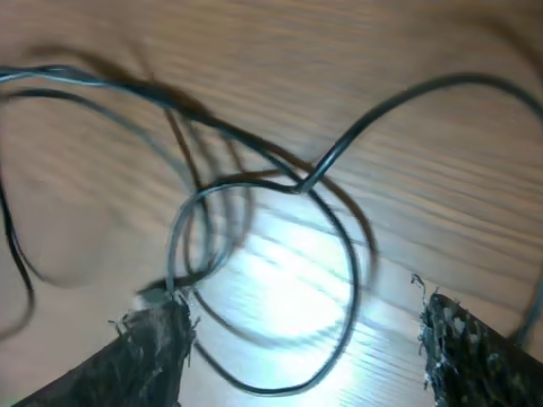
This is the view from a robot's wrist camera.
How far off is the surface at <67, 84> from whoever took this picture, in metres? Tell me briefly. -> 0.259 m, roughly.
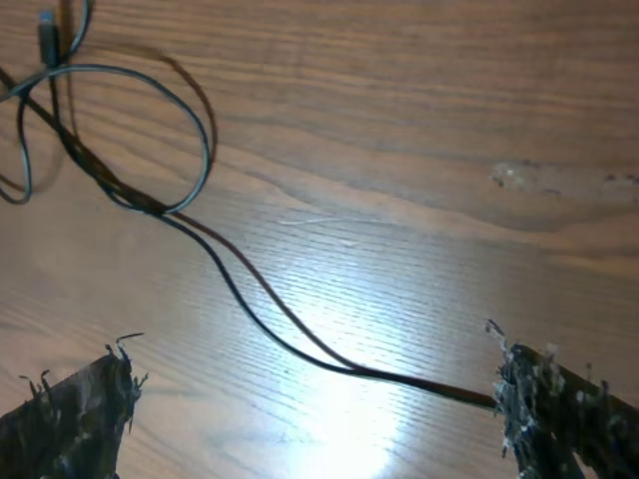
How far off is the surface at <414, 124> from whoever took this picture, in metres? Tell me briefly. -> 0.261 m, roughly.
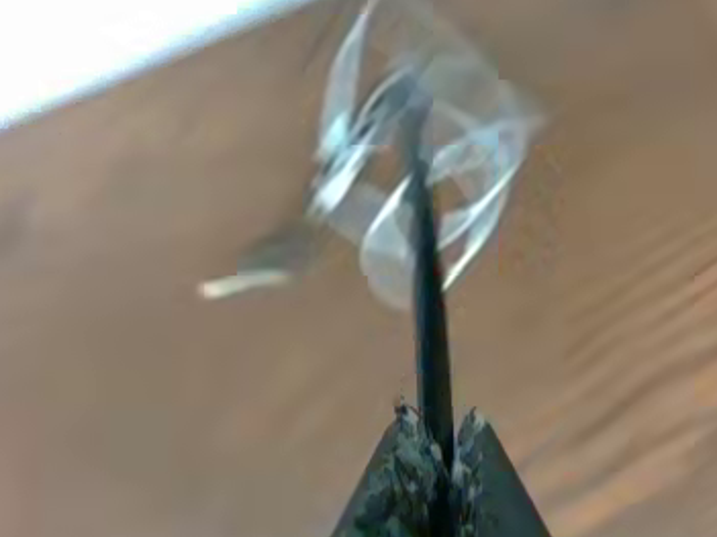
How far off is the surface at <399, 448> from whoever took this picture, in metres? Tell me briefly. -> 0.086 m, roughly.
